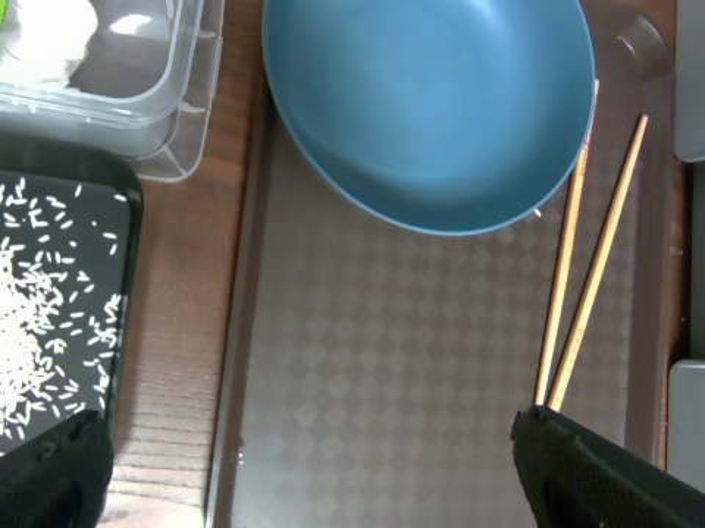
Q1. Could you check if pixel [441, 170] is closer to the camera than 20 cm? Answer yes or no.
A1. No.

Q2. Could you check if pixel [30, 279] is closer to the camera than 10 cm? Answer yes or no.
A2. No.

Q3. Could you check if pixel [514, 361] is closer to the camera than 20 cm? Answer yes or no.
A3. No.

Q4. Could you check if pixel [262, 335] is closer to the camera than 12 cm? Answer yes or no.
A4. No.

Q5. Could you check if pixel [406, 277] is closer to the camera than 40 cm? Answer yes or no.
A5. Yes.

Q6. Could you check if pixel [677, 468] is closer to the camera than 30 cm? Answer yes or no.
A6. No.

